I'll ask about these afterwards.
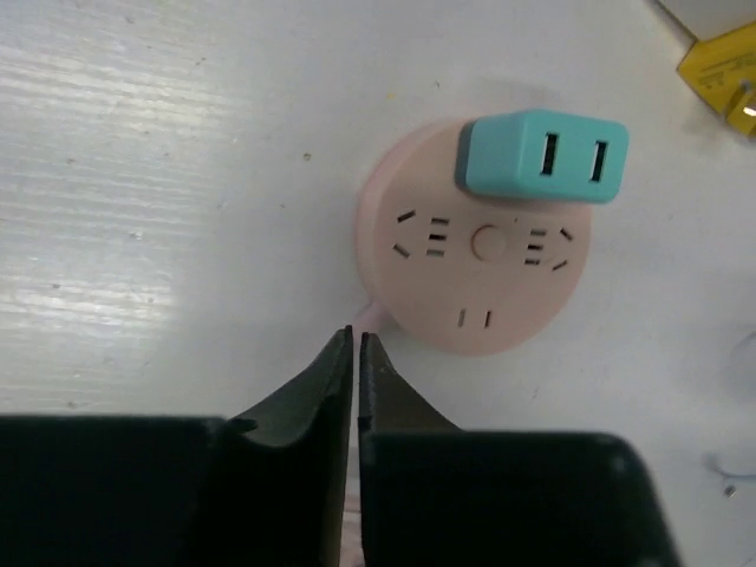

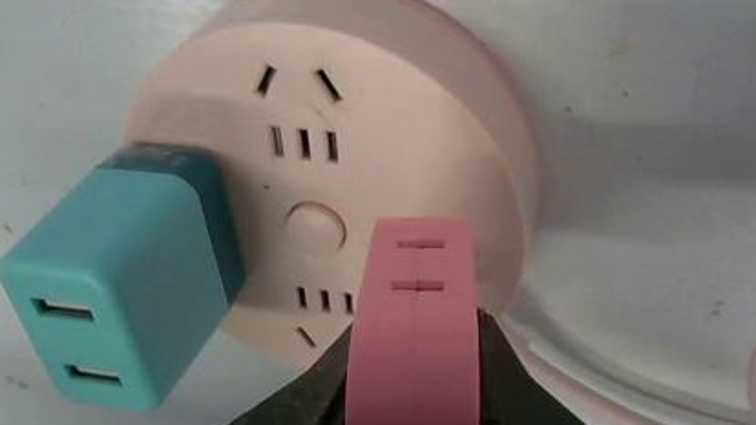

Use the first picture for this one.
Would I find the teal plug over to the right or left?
right
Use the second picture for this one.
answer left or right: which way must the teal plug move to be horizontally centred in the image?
right
